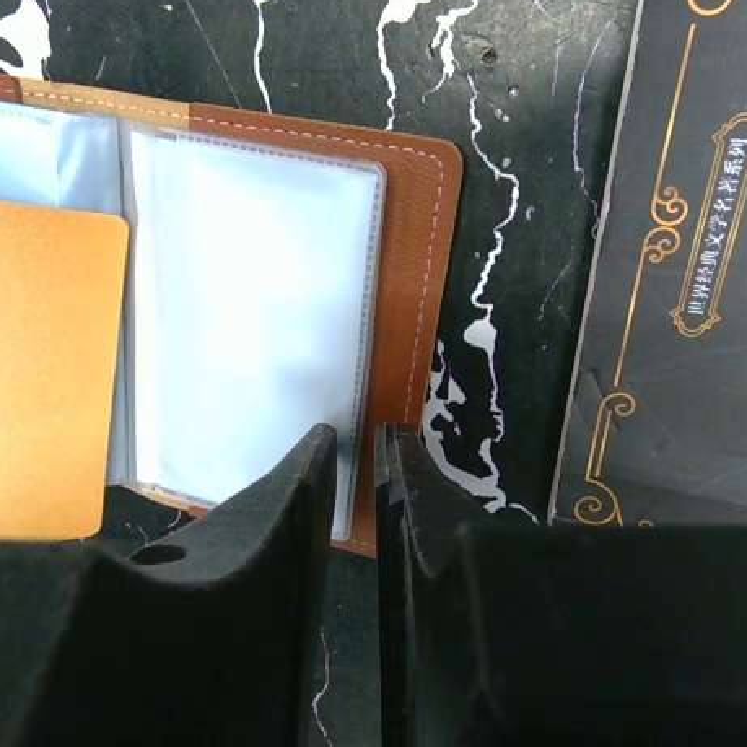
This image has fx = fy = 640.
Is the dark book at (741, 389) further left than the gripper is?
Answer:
No
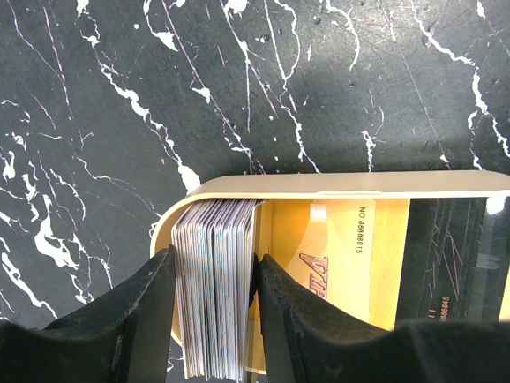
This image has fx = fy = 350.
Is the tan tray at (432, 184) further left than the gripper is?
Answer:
No
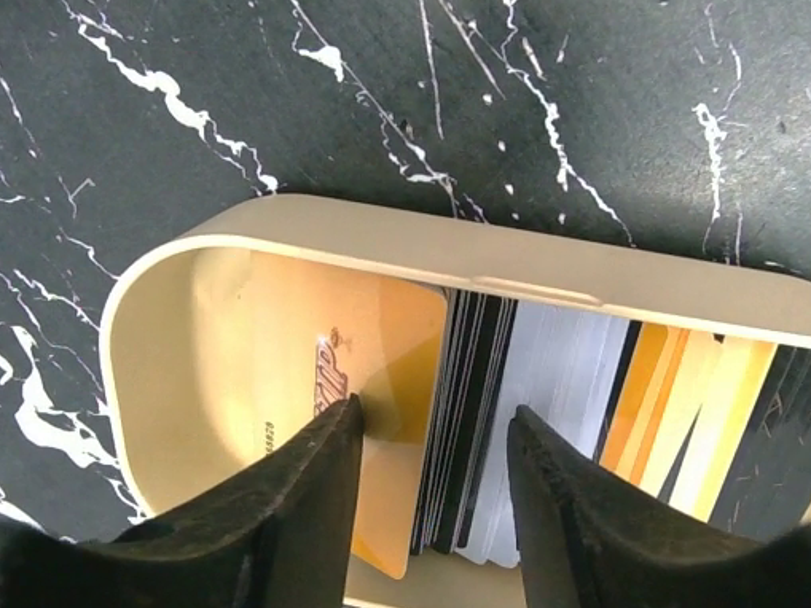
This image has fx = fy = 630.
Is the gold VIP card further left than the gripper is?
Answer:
Yes
